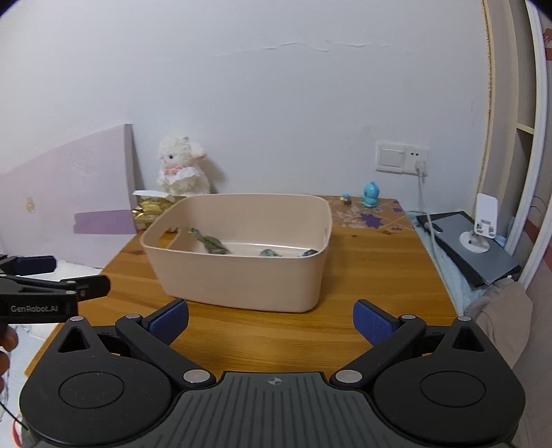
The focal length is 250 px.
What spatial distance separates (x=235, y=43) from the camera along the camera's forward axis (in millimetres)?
552

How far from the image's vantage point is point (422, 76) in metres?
0.522

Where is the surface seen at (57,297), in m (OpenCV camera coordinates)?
(-0.138, 0.035, 0.119)

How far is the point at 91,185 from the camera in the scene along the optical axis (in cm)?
75.9

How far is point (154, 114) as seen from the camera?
686 mm

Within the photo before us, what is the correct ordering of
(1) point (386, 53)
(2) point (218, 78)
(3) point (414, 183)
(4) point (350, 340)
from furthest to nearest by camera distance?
(3) point (414, 183)
(2) point (218, 78)
(1) point (386, 53)
(4) point (350, 340)

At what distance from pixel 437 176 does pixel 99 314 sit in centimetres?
94.6

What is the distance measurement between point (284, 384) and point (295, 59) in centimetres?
73.4

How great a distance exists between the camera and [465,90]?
0.504m

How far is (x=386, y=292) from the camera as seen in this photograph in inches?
16.10

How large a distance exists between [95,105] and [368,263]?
100.9 cm

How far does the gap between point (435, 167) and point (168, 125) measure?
841mm

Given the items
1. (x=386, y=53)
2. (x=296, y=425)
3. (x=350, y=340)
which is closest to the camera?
(x=296, y=425)

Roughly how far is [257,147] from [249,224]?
311mm

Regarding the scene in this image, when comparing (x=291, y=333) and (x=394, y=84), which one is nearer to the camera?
(x=291, y=333)

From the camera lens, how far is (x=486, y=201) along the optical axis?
1.615 feet

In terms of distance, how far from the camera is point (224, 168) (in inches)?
30.13

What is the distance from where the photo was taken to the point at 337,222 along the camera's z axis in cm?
62.3

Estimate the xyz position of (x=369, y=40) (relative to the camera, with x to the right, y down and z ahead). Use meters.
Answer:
(0.256, -0.543, 0.498)

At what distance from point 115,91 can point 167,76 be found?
0.219 metres

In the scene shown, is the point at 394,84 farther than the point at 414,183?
No

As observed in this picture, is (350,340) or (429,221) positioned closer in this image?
(350,340)

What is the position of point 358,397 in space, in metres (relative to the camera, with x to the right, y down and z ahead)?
(0.020, 0.036, 0.049)
